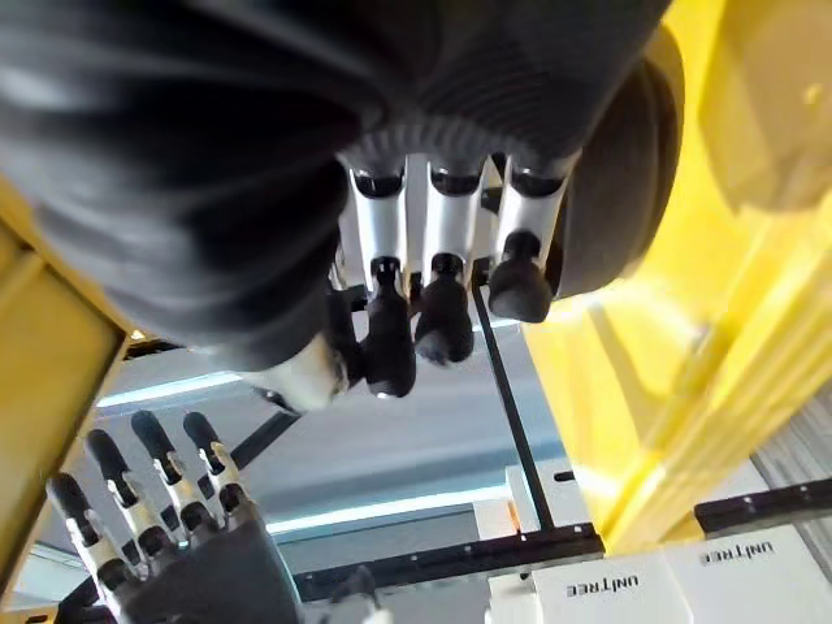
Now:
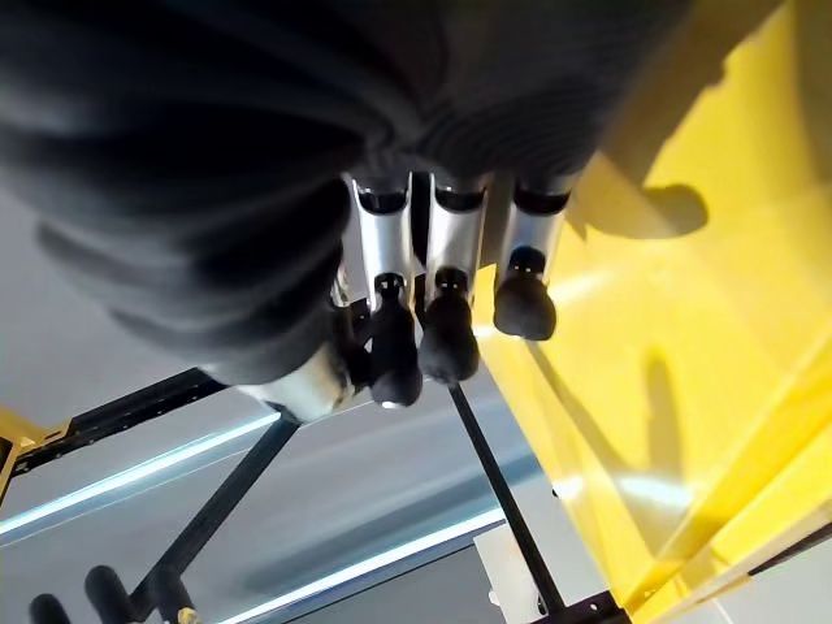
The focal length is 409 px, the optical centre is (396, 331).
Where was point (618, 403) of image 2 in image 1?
[664, 379]
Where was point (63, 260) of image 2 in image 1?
on the gripper
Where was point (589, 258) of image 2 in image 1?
[666, 280]
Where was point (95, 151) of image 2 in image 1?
on the gripper
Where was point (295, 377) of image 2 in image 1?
on the gripper
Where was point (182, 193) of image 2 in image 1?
on the gripper
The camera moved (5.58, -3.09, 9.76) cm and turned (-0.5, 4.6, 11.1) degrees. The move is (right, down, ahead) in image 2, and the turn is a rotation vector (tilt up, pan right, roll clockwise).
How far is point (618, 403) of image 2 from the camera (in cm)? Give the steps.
In image 1: (664, 379)
Lens distortion: small
With the camera's turn undone = (664, 379) rotated by (0.5, -4.6, -11.1) degrees = (623, 326)
Disparity in y = 326 - 403 = -77 px
Pixels from centre = 326 - 331 = -5 px
Depth = (focal length * move down - pixels from centre * move ahead) / disparity = (409 * (-3.09) - (-5) * 9.76) / (-77) = (-1263.81 - (-48.8)) / (-77) = -1215.01 / (-77) = 15.8 cm
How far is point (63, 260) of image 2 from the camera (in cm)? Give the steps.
In image 1: it moves with the camera, so can't triangulate
Depth by eye ≈ 7.0 cm
